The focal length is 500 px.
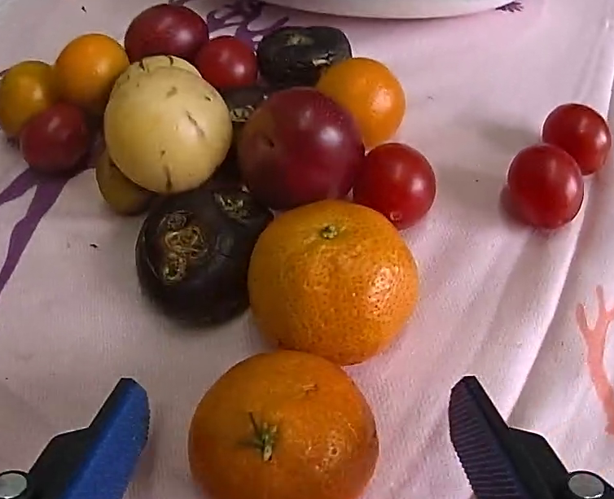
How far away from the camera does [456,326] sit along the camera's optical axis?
15.2cm

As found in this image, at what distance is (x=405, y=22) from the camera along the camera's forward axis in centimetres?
25.8

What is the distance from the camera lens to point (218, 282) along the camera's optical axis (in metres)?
0.145

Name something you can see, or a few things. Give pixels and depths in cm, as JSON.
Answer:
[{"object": "round orange mandarin", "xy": [282, 442], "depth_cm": 9.8}]

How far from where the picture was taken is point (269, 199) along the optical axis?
0.517 ft

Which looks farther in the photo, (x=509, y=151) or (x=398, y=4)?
(x=398, y=4)

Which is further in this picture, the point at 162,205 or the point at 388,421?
the point at 162,205

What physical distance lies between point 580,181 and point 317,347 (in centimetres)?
11.3

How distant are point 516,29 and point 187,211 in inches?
8.89

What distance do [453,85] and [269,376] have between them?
0.577 feet

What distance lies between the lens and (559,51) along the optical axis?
0.812ft

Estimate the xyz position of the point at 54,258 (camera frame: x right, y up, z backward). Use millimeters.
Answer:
(-94, -3, -171)

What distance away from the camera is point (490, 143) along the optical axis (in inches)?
7.96

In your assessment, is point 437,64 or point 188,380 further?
point 437,64

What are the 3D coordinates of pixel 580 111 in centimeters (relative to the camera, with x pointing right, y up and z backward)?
(11.2, 5.7, -17.8)

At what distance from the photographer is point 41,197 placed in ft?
0.625

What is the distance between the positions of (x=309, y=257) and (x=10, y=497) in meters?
0.087

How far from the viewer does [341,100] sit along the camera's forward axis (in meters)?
0.180
